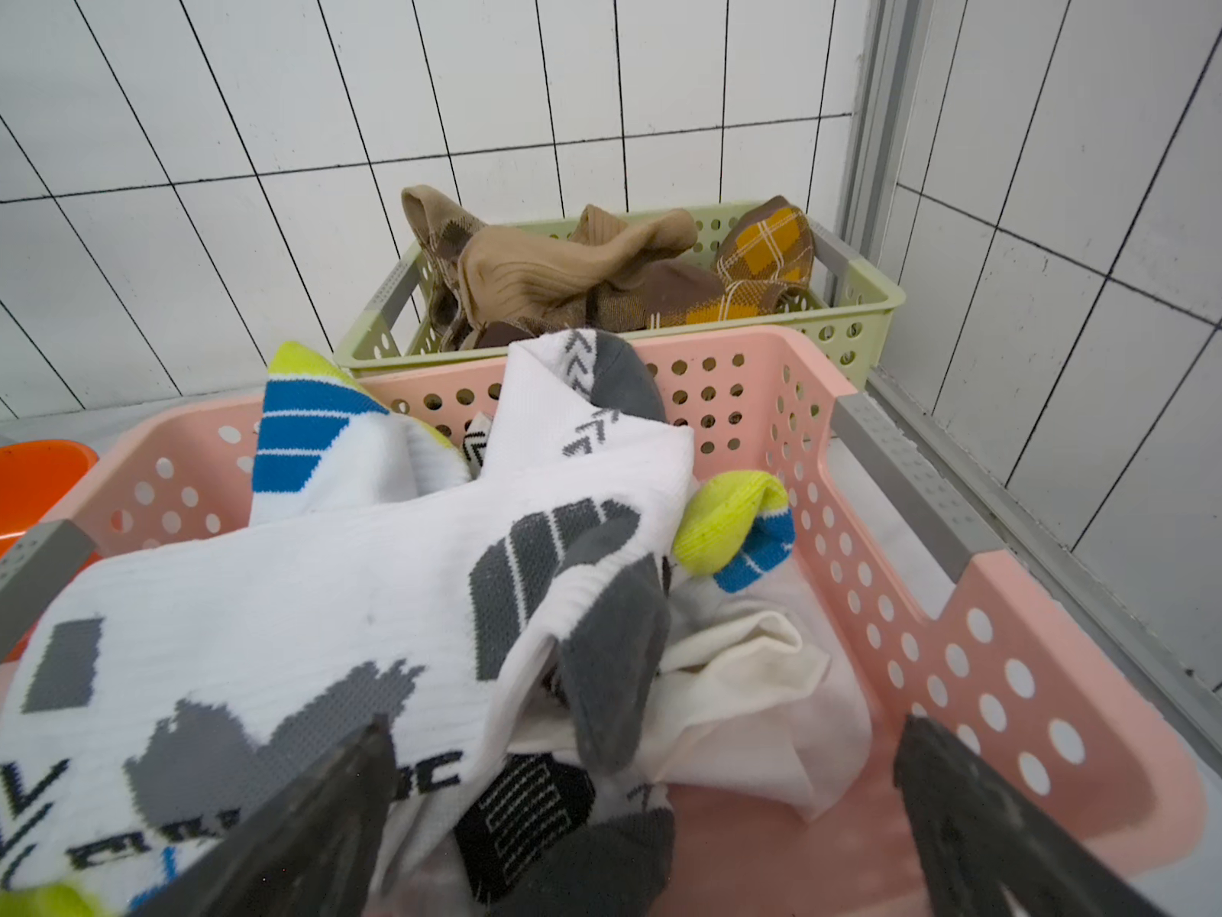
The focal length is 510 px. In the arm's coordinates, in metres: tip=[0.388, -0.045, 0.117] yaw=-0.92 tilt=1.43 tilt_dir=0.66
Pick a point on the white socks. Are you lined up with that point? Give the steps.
White socks: pixel (324, 604)
Spot straight below the gripper: (653, 883)
Offset right in the image ~ -0.091 m
Offset up in the image ~ 0.047 m
Image right, in the arm's axes = (cos(yaw), sin(yaw)) = (cos(-0.92), sin(-0.92)) = (0.606, -0.796)
Image up, in the arm's axes = (-sin(yaw), cos(yaw)) = (0.796, 0.606)
Move = offset right * image right + offset up * image up = -0.091 * (0.606, -0.796) + 0.047 * (0.796, 0.606) = (-0.018, 0.101) m
New position = tip + move = (0.388, -0.045) + (-0.018, 0.101) = (0.370, 0.056) m
Length of the move = sqrt((-0.018)**2 + 0.101**2) = 0.103 m
Lined up (within 0.02 m)? 0.103 >= 0.02, so no
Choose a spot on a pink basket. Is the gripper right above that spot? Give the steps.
Pink basket: pixel (1000, 636)
Spot straight below the gripper: (653, 883)
Offset right in the image ~ 0.094 m
Offset up in the image ~ 0.038 m
Image right, in the arm's axes = (cos(yaw), sin(yaw)) = (cos(-0.92), sin(-0.92)) = (0.606, -0.796)
Image up, in the arm's axes = (-sin(yaw), cos(yaw)) = (0.796, 0.606)
Move = offset right * image right + offset up * image up = 0.094 * (0.606, -0.796) + 0.038 * (0.796, 0.606) = (0.087, -0.052) m
New position = tip + move = (0.388, -0.045) + (0.087, -0.052) = (0.475, -0.097) m
Length of the move = sqrt(0.087**2 + (-0.052)**2) = 0.101 m
Lined up (within 0.02 m)? 0.101 >= 0.02, so no
